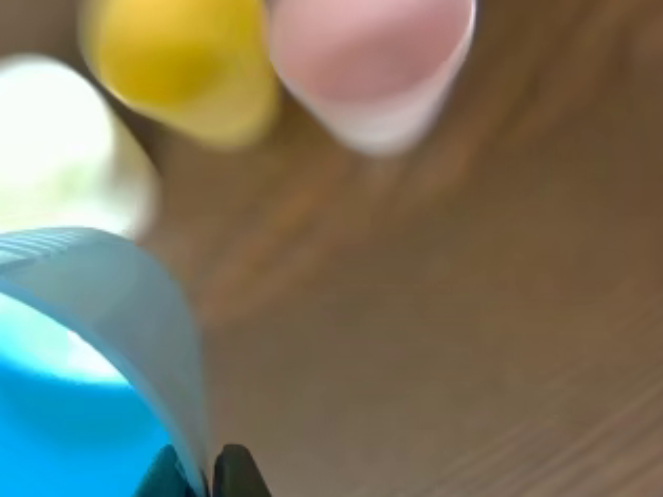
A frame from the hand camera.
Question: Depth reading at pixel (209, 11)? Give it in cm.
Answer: 29.3 centimeters

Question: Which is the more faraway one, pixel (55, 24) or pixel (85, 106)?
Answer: Pixel (55, 24)

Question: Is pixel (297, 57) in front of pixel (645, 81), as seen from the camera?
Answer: Yes

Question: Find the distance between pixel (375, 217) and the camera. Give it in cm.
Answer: 33.9 centimeters

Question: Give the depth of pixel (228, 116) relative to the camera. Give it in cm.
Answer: 29.6 centimeters

